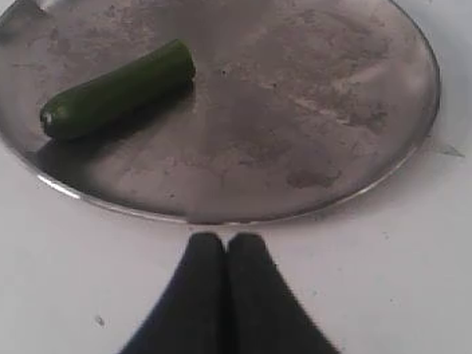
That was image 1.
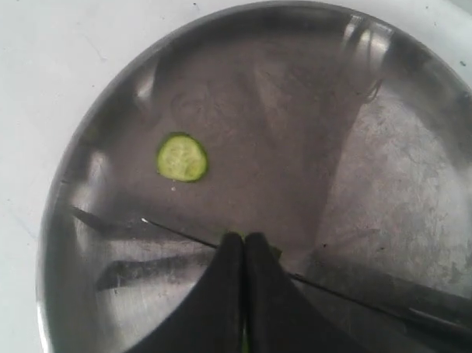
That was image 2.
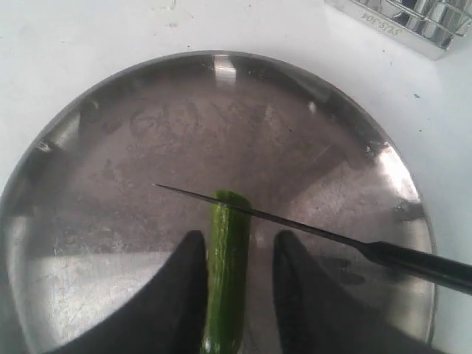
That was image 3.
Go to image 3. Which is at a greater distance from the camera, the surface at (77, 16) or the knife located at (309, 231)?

The surface at (77, 16)

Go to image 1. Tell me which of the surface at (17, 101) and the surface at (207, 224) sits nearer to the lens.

The surface at (207, 224)

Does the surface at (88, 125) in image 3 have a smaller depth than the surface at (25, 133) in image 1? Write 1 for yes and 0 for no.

1

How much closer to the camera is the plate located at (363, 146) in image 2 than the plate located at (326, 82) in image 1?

153 mm

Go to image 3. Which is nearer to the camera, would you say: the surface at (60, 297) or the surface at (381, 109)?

The surface at (60, 297)

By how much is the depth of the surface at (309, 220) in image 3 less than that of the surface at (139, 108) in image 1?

112 mm

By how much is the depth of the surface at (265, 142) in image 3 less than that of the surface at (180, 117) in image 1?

97 mm

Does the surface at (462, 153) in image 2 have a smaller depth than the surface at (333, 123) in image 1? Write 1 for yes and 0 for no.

1

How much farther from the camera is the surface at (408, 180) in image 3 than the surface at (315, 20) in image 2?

33 mm

